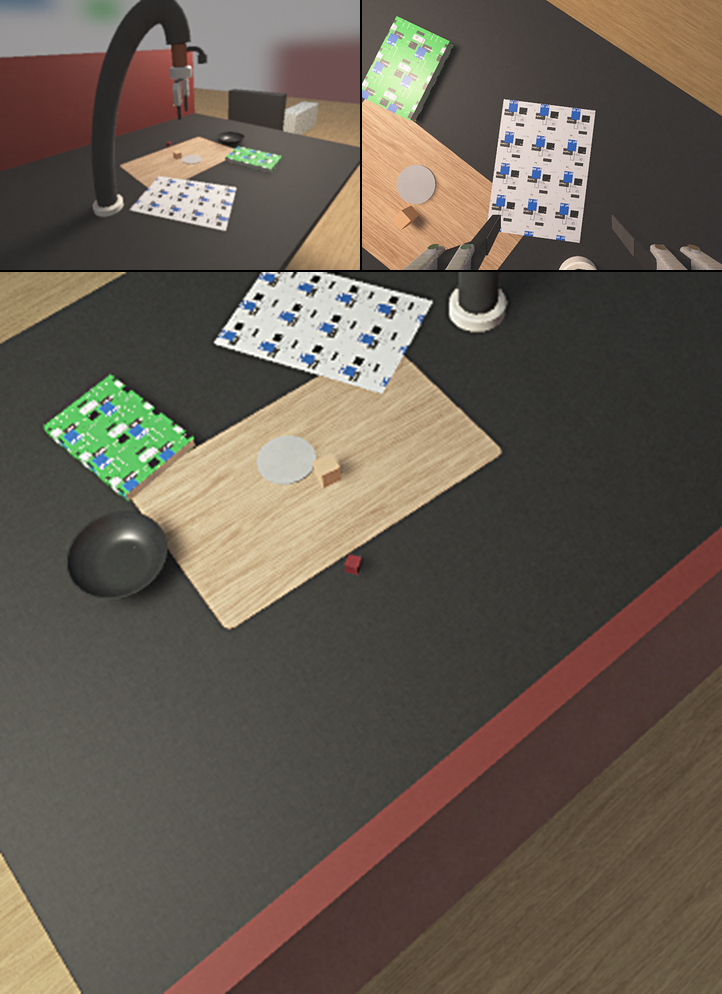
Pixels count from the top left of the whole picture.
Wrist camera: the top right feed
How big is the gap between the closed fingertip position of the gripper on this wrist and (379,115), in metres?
0.49

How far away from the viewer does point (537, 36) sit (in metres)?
0.43

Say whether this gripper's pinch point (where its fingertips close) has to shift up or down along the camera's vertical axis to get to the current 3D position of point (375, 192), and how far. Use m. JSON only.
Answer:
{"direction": "down", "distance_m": 0.071}

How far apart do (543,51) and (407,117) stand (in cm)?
33.5

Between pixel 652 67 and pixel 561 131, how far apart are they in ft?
3.07

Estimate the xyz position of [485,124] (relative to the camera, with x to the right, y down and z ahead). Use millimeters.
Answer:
(-129, -24, 421)

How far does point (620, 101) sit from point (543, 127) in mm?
185

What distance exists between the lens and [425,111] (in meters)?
0.42

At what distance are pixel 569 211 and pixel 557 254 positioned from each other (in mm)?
100

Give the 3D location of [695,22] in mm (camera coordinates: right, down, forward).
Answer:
(875, -642, 1051)

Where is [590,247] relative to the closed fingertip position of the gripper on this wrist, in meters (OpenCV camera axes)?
(0.097, 0.189, 0.282)

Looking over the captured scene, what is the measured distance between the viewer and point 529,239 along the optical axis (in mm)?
413

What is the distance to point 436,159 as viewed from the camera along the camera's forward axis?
0.42 metres

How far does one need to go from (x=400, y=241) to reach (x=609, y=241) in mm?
467

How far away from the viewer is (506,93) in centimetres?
42.3

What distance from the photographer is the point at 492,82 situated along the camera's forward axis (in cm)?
42.4

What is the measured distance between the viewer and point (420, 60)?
408 millimetres

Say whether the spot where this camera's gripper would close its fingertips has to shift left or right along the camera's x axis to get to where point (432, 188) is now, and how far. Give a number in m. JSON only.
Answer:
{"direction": "left", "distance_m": 0.255}

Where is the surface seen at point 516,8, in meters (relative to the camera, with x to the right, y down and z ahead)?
(-0.058, -0.293, 0.429)

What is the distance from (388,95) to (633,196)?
587 mm

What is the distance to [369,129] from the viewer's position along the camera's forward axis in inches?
16.64

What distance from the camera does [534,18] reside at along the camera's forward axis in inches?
16.84
